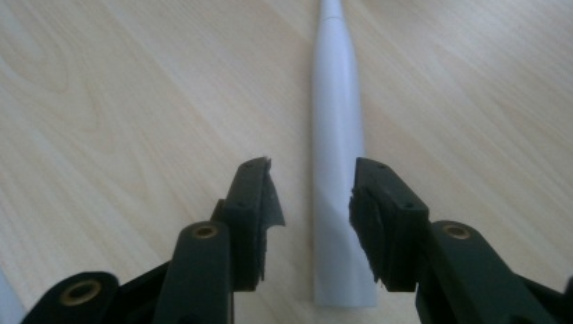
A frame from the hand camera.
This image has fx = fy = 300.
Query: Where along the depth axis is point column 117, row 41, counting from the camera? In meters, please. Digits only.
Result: 0.17
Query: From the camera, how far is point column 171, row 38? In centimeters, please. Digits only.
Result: 18
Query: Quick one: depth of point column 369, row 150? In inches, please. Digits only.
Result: 7
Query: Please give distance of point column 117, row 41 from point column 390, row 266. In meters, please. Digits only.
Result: 0.19
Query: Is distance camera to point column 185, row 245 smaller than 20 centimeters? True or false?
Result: True.
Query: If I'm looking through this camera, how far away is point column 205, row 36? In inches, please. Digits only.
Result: 7
